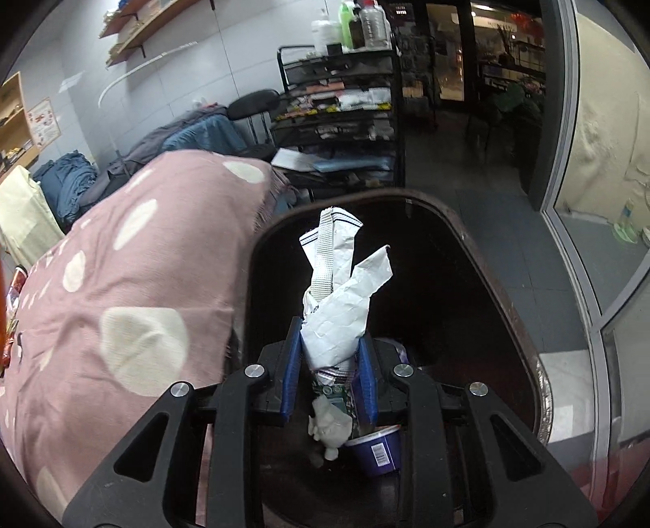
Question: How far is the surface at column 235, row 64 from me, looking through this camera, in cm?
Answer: About 95.5 centimeters

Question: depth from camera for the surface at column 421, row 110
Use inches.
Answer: About 99.9 inches

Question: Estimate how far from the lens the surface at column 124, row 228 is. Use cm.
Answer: About 21.7 centimeters

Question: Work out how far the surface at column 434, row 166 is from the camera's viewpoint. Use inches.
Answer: About 65.7 inches

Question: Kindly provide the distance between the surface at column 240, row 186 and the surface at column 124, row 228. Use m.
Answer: About 0.163 meters

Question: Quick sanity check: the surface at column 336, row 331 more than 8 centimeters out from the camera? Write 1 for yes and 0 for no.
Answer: 1

